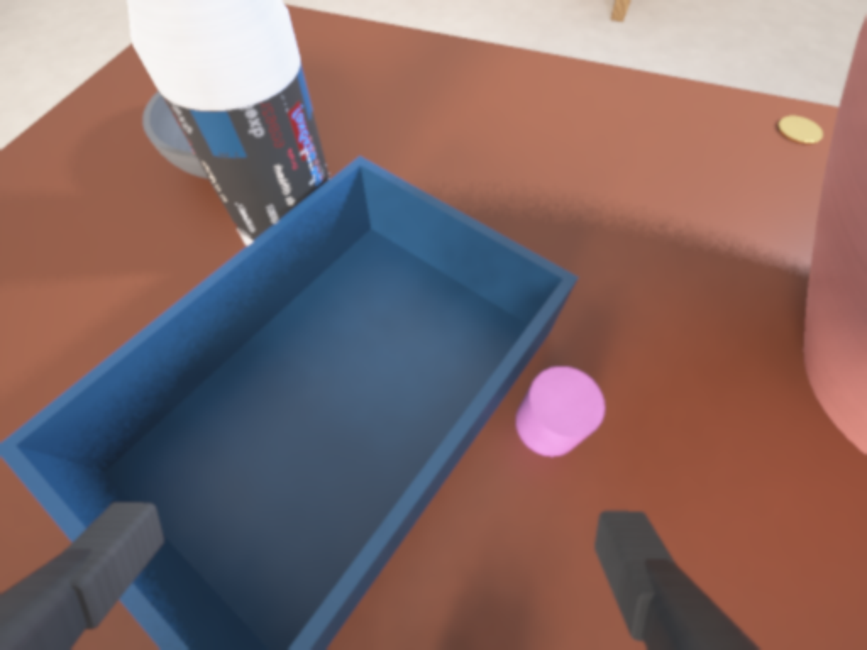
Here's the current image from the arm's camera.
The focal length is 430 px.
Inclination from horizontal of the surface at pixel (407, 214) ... 90 deg
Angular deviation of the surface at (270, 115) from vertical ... 0 deg
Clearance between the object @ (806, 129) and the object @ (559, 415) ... 24.2cm
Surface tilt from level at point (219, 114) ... 89 deg
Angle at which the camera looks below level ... 61 deg
